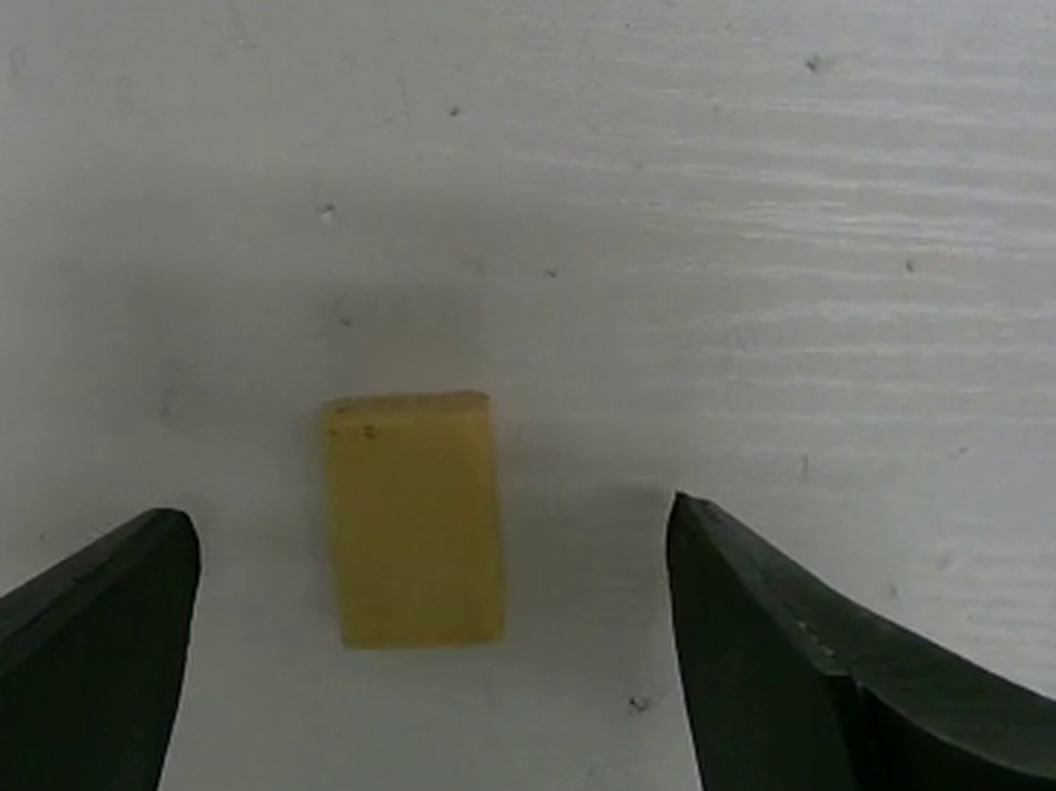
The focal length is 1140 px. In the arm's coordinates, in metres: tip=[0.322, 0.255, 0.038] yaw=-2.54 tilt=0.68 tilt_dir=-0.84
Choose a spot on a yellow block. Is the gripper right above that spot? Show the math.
Yellow block: at (416, 518)
Spot straight below the gripper: (429, 527)
Offset right in the image ≈ -0.002 m
Offset up in the image ≈ 0.003 m
Image right, in the arm's axes = (cos(yaw), sin(yaw)) = (cos(-2.54), sin(-2.54)) = (-0.824, -0.566)
Image up, in the arm's axes = (-sin(yaw), cos(yaw)) = (0.566, -0.824)
Move = offset right × image right + offset up × image up = -0.002 × (-0.824, -0.566) + 0.003 × (0.566, -0.824) = (0.003, -0.001) m
Target = tip + move = (0.322, 0.255) + (0.003, -0.001) = (0.325, 0.254) m
Distance to move = √(0.003² + (-0.001)²) = 0.003 m
Lined up (within 0.02 m)? 0.003 < 0.02, so yes
